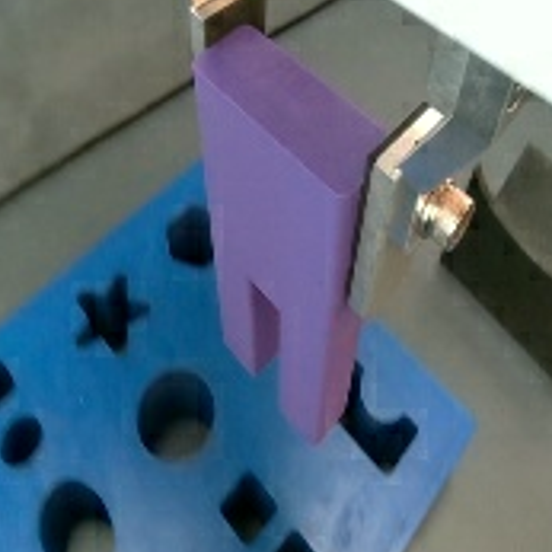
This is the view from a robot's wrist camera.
Distance of the spot at pixel (231, 425) from the lens in mm? Just the number. -> 271
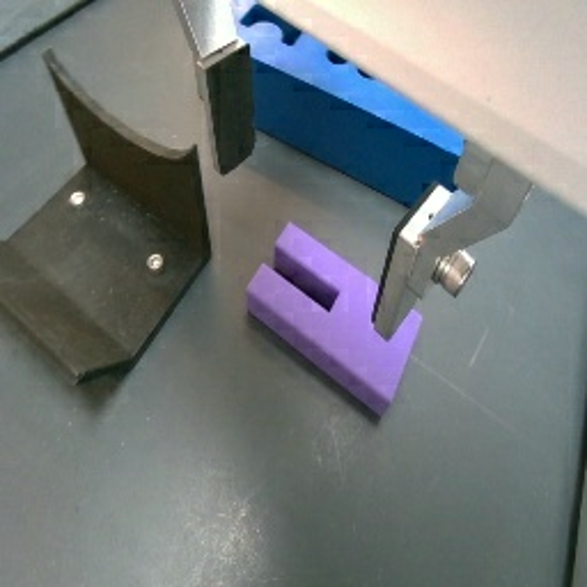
Distance of the spot at pixel (567, 372) from the lens in mm? Just the number. -> 237
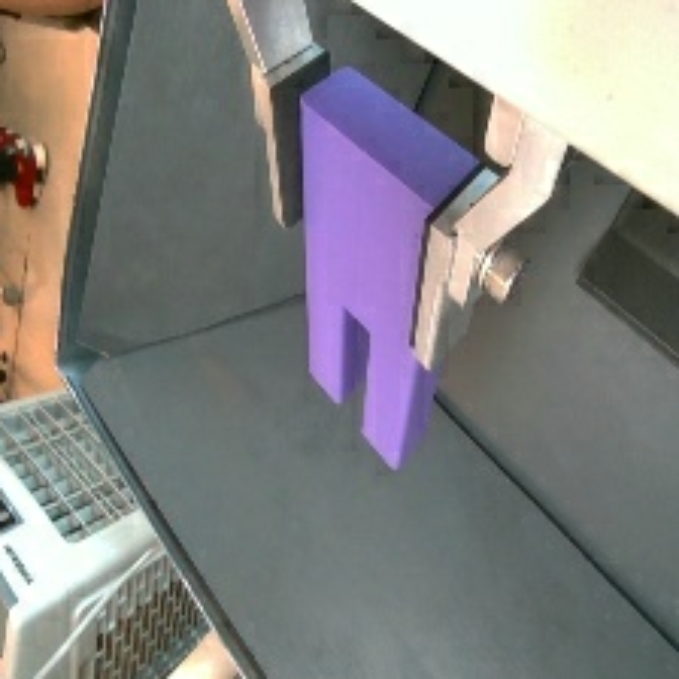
Distance of the spot at pixel (568, 431) from the lens in mm? Just the number. -> 335
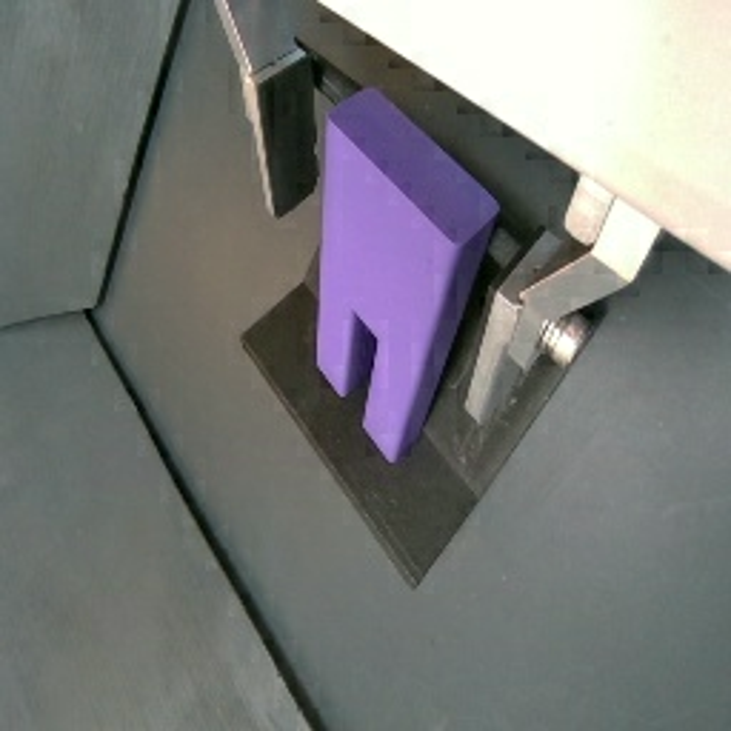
Distance of the spot at pixel (218, 278) from the lens in mm? Just the number. -> 277
